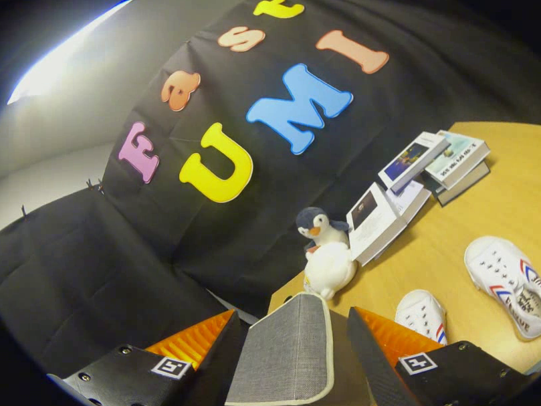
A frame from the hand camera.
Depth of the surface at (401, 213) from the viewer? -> About 462mm.
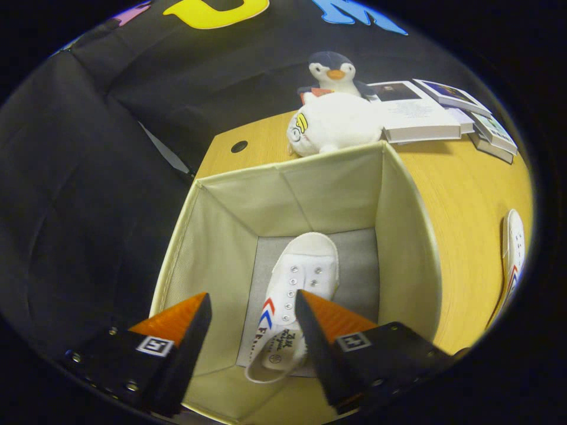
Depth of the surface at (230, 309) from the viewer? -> About 221mm.
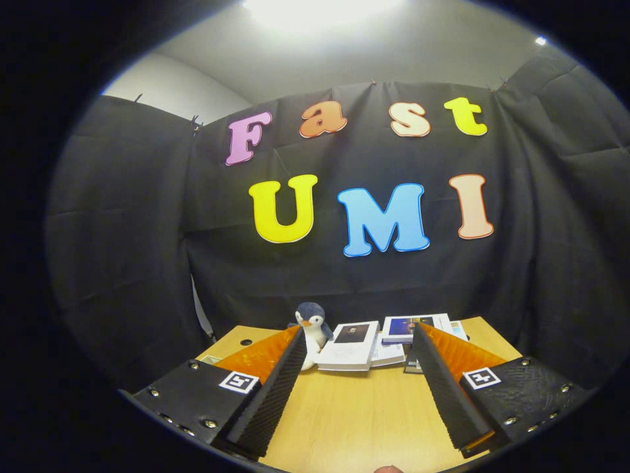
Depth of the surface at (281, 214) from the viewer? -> About 920mm.
